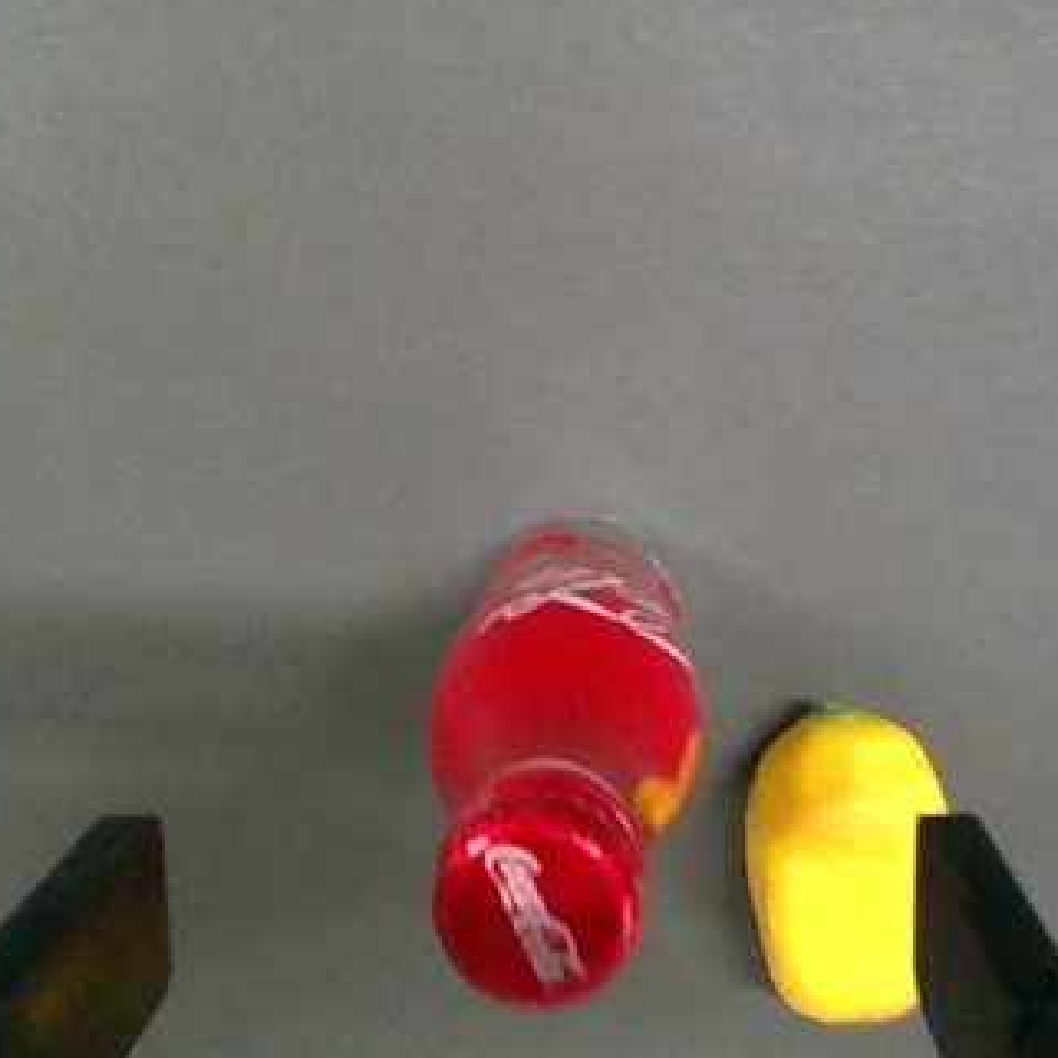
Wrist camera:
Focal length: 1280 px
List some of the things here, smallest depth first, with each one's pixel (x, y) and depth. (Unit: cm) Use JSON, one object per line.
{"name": "red bottle", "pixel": [565, 726], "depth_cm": 19.6}
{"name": "yellow toy mango", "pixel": [835, 802], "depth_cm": 30.8}

